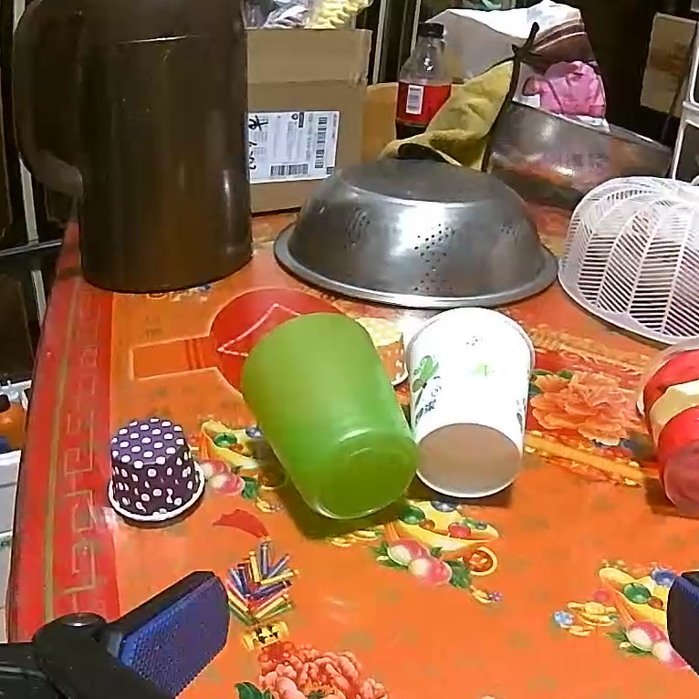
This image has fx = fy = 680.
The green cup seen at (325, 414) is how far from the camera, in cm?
The green cup seen at (325, 414) sits about 29.0 cm away.
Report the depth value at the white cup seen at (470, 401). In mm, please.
Maybe 312 mm.
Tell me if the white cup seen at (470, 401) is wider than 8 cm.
no
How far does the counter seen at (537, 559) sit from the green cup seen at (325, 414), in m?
0.118 m
